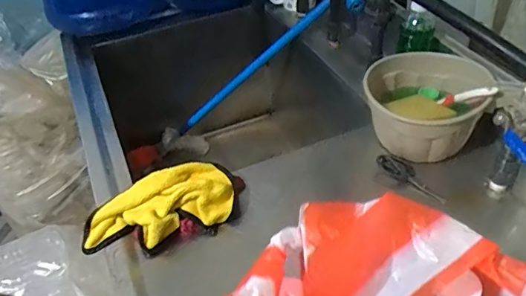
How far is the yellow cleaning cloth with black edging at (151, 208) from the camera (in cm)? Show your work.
Edges: (82, 240), (234, 184)
Real size ≈ 22.9 cm
Size in pixels = √((234 − 82)² + (240 − 184)²) = 162 px
Focal length ≈ 460 px
Distance from the camera = focal length × real size ÷ size in pixels = 460 × 22.9 ÷ 162 = 65.0 cm
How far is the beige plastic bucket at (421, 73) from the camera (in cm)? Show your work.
Edges: (363, 82), (496, 83)
Real size ≈ 20.8 cm
Size in pixels = √((496 − 363)² + (83 − 82)²) = 133 px
Distance from the camera = focal length × real size ÷ size in pixels = 460 × 20.8 ÷ 133 = 71.9 cm
